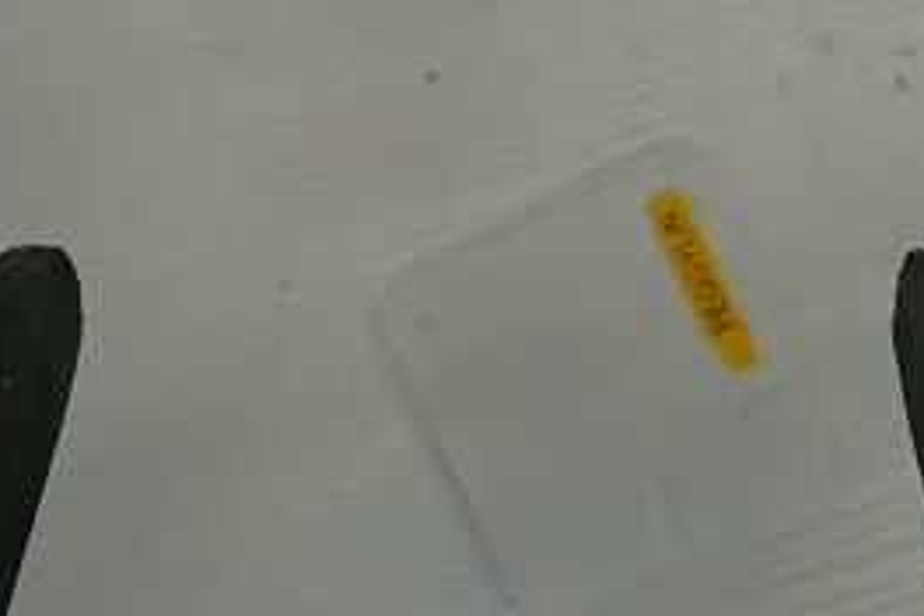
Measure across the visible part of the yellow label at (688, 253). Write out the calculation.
True size ≈ 4.0 cm
Opposite edges: (659, 190), (743, 367)
Apparent size = √((743 - 659)² + (367 - 190)²) = 196 px
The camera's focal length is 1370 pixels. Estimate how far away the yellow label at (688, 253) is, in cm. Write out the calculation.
Depth = focal length × true size / apparent size = 1370 × 4.0 / 196 = 28.0 cm
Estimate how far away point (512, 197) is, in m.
0.295
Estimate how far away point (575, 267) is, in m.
0.282
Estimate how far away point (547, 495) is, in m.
0.280
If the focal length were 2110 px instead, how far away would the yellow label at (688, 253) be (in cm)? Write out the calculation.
Depth = focal length × true size / apparent size = 2110 × 4.0 / 196 = 43.1 cm
